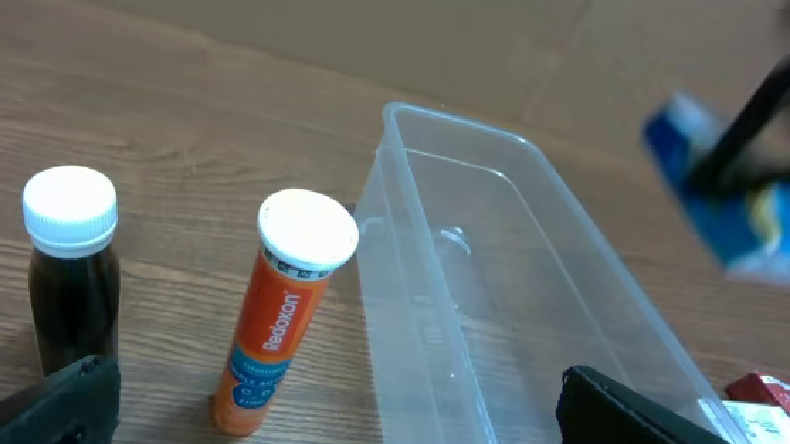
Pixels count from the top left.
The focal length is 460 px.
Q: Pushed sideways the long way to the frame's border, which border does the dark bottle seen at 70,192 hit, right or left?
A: Right.
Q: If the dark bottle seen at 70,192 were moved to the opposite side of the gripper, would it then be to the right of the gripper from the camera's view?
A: Yes.
